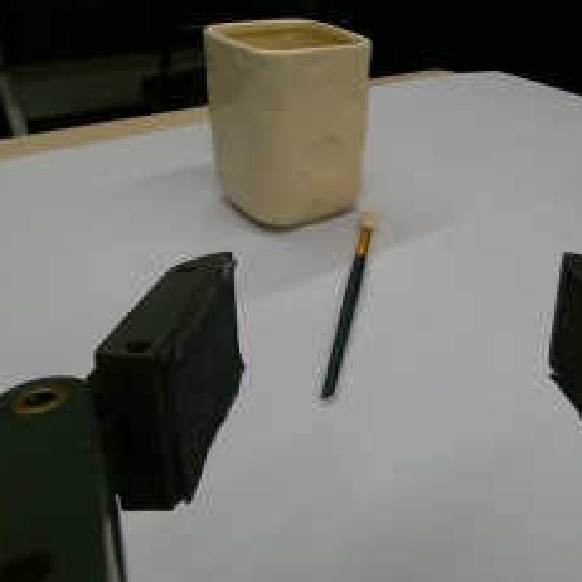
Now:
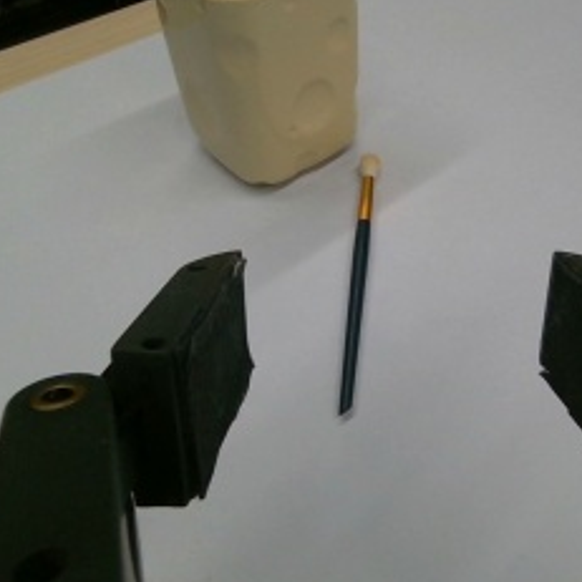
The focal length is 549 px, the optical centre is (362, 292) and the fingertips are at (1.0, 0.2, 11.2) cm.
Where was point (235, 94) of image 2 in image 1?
[261, 135]
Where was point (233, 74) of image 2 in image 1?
[262, 115]
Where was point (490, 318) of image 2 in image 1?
[475, 338]
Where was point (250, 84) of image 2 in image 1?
[275, 127]
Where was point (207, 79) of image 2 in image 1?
[239, 126]
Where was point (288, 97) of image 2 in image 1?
[305, 145]
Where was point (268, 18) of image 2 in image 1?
[296, 75]
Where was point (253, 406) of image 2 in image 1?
[242, 408]
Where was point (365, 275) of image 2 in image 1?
[357, 297]
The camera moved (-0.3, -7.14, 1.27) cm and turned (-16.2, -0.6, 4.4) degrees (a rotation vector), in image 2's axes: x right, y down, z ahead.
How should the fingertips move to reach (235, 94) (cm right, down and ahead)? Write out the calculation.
In image 1: (261, 135)
Lens distortion: small
Corrected for the turn = (261, 135) rotated by (16.2, 0.6, -4.4) degrees = (234, -43)
Parallax in y = -43 - 94 = -137 px
Pixels from centre = -43 - 292 = -335 px
Depth = (focal length × move down - pixels from centre × move ahead) / parallax = (549 × (-7.14) - (-335) × 1.27) / (-137) = (-3919.86 - (-425.45)) / (-137) = -3494.41 / (-137) = 25.5 cm
Right of the camera = (x - centre x) × depth / focal length = (235 - 362) × 25.5 / 549 = -5.9 cm
Down from the camera = (y - centre y) × depth / focal length = (94 - 292) × 25.5 / 549 = -9.2 cm
Offset = (right, down, depth) - fingertips = (-5.9, -9.2, 25.5) - (1.0, 0.2, 11.2) = (-6.9, -9.4, 14.3) cm
Would closing now pinch that exact spot? no
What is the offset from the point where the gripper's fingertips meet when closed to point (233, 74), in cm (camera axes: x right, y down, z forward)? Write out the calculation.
In image 1: (262, 115)
Lens distortion: small
Corrected for the turn = (262, 115) rotated by (16.2, 0.6, -4.4) degrees = (232, -69)
Parallax in y = -69 - 74 = -143 px
Pixels from centre = -69 - 292 = -361 px
Depth = (focal length × move down - pixels from centre × move ahead) / parallax = (549 × (-7.14) - (-361) × 1.27) / (-143) = (-3919.86 - (-458.47)) / (-143) = -3461.39 / (-143) = 24.2 cm
Right of the camera = (x - centre x) × depth / focal length = (233 - 362) × 24.2 / 549 = -5.7 cm
Down from the camera = (y - centre y) × depth / focal length = (74 - 292) × 24.2 / 549 = -9.6 cm
Offset = (right, down, depth) - fingertips = (-5.7, -9.6, 24.2) - (1.0, 0.2, 11.2) = (-6.7, -9.8, 13.0) cm
Would closing now pinch that exact spot? no
